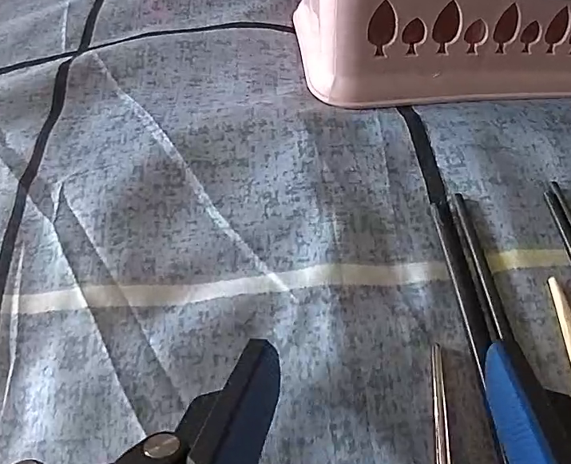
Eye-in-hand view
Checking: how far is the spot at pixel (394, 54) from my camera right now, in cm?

Close to 19.3 cm.

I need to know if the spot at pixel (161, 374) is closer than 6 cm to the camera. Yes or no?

No

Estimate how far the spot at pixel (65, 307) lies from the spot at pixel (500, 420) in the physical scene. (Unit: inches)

They're about 5.3 in apart.

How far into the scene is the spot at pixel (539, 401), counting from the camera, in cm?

Somewhere near 8.5 cm.

